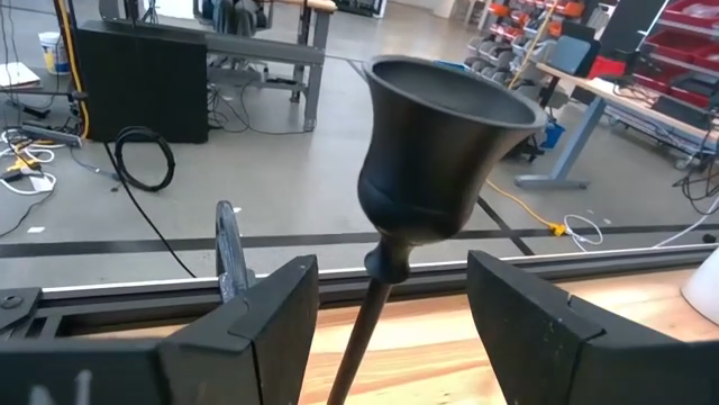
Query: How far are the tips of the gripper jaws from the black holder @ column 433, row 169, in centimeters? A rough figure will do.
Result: 5
